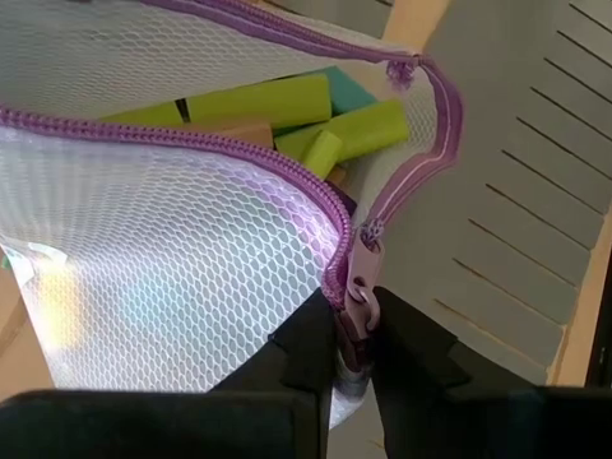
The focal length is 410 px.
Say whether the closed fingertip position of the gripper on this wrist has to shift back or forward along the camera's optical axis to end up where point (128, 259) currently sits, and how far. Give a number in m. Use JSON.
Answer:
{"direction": "forward", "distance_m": 0.039}

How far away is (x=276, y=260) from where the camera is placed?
122 millimetres

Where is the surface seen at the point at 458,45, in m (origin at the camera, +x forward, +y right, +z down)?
(0.325, 0.120, -0.145)

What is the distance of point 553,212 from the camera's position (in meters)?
0.311

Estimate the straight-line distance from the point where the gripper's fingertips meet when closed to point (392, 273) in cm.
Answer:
17.4

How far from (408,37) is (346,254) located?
277 mm

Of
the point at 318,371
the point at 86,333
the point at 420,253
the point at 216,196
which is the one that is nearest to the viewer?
the point at 318,371

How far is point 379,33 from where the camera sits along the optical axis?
312 mm

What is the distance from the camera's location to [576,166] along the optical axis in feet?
1.064

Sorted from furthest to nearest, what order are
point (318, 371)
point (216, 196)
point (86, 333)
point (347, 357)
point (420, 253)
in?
point (420, 253) → point (86, 333) → point (216, 196) → point (347, 357) → point (318, 371)

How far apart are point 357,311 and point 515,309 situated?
243mm

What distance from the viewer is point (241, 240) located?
12.5cm

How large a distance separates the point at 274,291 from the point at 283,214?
2.5cm

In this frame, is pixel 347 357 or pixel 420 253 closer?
pixel 347 357

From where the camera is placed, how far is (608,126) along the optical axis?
33.9 centimetres

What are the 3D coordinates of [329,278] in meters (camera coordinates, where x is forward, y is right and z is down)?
(0.093, 0.005, 0.011)

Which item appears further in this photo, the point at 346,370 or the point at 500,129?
the point at 500,129

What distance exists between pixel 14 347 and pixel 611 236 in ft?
1.364

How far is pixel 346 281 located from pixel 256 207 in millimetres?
36

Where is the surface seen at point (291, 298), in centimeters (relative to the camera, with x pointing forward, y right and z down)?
(12.2, -0.4, 2.1)

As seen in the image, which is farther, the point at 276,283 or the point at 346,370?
the point at 276,283

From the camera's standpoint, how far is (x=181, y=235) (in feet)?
0.434

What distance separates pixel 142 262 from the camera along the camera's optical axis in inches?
5.76

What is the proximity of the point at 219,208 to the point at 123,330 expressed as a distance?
0.073m

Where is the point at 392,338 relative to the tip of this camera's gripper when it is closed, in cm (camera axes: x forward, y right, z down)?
(-3.0, 0.6, 0.1)

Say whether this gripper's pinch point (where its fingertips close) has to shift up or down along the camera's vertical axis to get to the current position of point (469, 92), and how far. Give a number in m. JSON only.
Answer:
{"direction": "up", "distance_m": 0.126}

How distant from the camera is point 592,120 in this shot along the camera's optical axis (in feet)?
1.105
